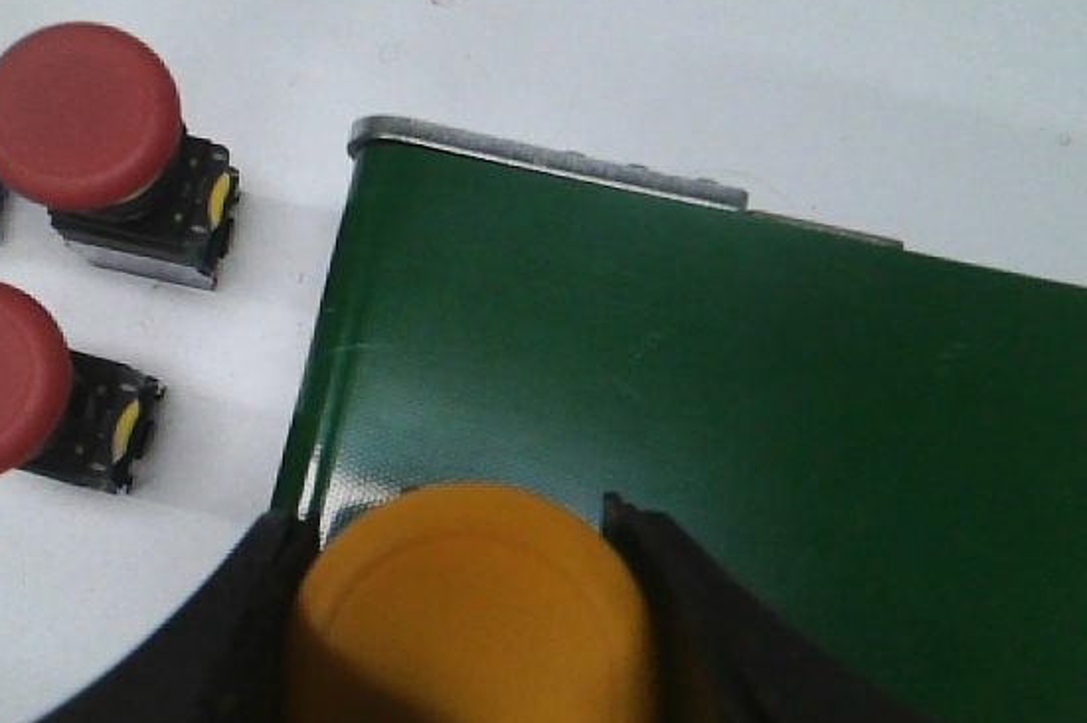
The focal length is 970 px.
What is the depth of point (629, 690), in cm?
9.9
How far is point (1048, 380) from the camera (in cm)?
19.0
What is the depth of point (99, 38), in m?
0.189
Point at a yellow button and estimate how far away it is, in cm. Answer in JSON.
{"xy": [475, 660], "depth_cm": 9.9}
